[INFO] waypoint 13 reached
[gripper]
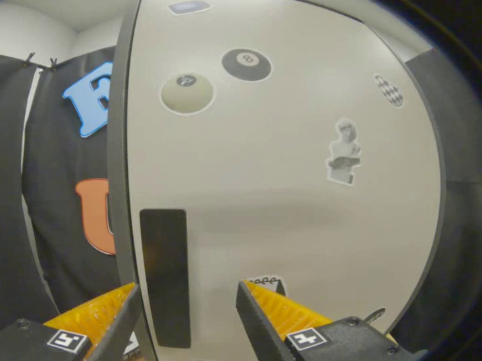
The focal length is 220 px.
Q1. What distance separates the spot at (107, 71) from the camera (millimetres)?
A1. 677 millimeters

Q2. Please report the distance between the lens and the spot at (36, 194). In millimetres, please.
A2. 580 millimeters

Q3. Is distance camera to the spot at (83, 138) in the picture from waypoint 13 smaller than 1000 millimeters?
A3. yes

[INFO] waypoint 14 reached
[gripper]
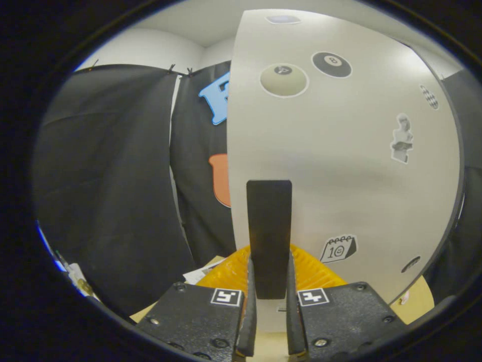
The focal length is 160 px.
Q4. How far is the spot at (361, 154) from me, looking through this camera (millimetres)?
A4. 114 millimeters

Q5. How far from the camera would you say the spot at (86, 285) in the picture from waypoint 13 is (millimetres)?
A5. 585 millimeters

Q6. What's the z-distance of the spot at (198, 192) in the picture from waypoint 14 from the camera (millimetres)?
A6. 677 millimeters

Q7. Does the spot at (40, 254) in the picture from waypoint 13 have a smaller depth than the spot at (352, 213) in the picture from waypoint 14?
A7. no

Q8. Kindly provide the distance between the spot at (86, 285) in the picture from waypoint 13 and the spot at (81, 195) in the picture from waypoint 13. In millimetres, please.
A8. 429 millimeters

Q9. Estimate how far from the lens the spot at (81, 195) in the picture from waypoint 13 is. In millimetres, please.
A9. 618 millimeters

